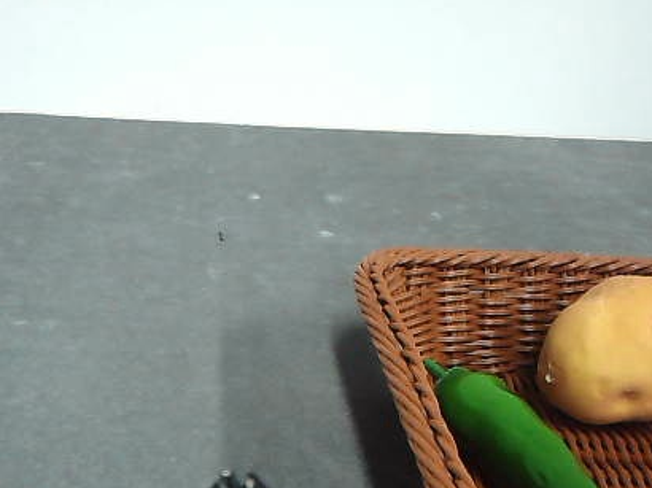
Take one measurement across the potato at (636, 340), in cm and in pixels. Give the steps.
Physical span: about 6.3 cm
Opposite edges: (636, 277), (636, 420)
Apparent span = 420 - 277 = 143 px
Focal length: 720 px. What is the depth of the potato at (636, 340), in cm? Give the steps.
Depth = focal length * physical span / apparent span = 720 * 6.3 / 143 = 31.7 cm
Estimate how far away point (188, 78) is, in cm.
70.5
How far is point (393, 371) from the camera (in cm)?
27.2
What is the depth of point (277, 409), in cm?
34.6
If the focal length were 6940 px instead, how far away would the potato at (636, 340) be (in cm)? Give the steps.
Depth = focal length * physical span / apparent span = 6940 * 6.3 / 143 = 305.7 cm
